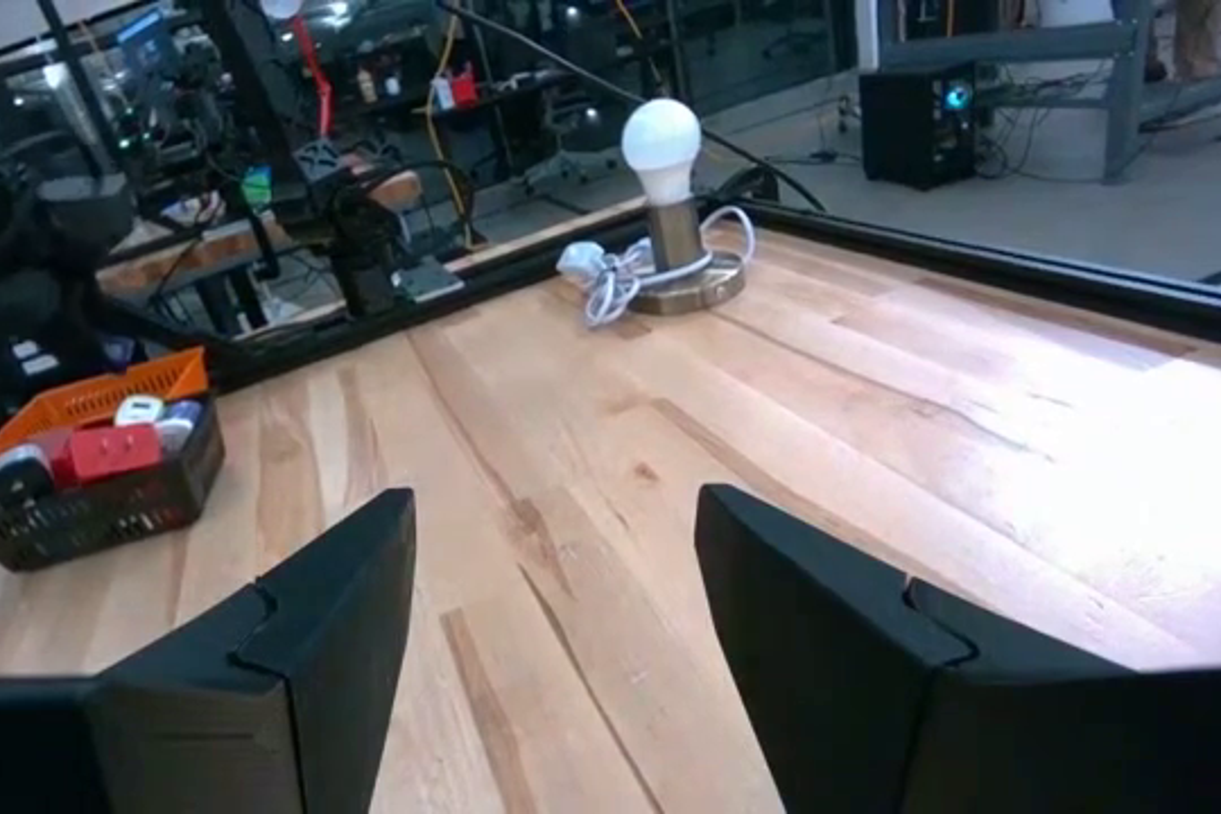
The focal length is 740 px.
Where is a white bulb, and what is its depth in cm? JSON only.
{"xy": [665, 127], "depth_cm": 57.3}
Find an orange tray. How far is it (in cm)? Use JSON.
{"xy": [82, 403], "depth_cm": 61.8}
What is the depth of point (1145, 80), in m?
2.759
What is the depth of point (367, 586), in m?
0.081
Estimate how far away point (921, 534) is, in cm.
30.3
